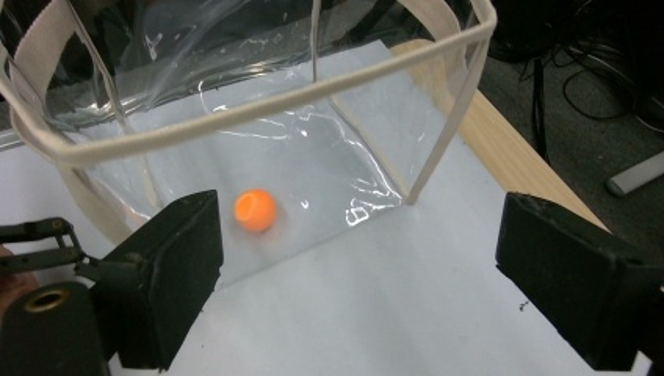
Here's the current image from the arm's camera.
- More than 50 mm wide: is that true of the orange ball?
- no
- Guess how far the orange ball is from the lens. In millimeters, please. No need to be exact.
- 316 mm
